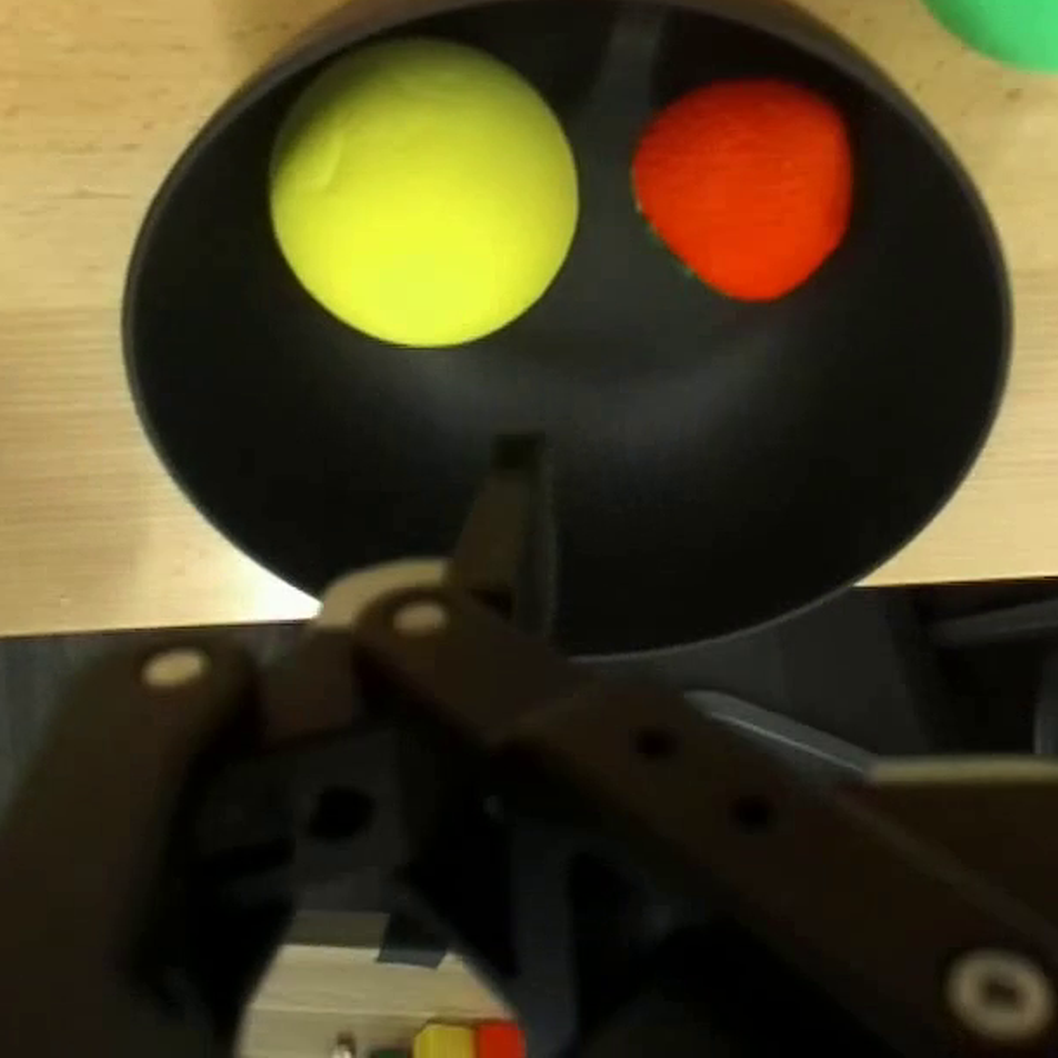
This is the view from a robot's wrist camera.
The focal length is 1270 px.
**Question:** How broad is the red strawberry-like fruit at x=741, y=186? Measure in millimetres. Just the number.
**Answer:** 45

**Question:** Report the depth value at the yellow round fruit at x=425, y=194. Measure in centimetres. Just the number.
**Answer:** 22.9

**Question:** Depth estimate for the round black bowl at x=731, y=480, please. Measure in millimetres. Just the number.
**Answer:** 318

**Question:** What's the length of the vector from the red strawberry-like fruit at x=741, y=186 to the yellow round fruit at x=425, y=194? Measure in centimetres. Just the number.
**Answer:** 6.2

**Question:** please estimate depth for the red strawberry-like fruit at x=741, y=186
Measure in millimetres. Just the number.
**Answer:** 252

